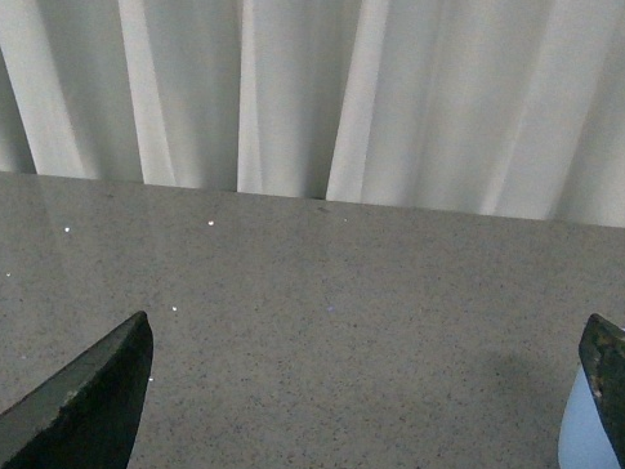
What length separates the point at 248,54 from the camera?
22.12 inches

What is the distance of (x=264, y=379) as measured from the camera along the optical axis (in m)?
0.431

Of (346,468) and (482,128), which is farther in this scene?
(482,128)

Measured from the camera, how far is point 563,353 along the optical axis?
0.462 metres

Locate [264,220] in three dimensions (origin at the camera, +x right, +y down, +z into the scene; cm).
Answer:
(-5.9, -1.7, 63.6)

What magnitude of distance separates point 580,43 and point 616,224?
0.821 feet

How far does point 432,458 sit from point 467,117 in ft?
1.282

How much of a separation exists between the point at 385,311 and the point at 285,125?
256 millimetres

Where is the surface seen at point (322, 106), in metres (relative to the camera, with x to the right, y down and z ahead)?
(0.013, -0.158, 0.629)

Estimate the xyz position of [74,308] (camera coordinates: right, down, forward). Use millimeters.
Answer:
(-230, 71, 495)

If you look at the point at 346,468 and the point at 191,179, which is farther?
the point at 191,179

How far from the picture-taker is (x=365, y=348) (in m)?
0.463

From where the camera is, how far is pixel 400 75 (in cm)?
56.6

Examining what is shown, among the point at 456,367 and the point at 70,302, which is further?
the point at 70,302

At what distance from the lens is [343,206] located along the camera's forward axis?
67.1 cm

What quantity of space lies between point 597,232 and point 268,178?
1.367 feet

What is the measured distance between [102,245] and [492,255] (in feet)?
1.461

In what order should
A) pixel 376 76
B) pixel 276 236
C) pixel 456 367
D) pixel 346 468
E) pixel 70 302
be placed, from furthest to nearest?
1. pixel 276 236
2. pixel 376 76
3. pixel 70 302
4. pixel 456 367
5. pixel 346 468

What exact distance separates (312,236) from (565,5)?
357mm

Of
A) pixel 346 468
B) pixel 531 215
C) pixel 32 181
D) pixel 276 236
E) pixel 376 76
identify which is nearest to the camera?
pixel 346 468

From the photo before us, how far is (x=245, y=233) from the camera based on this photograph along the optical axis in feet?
2.010

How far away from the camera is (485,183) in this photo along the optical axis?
0.649 metres

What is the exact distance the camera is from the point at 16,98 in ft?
2.155
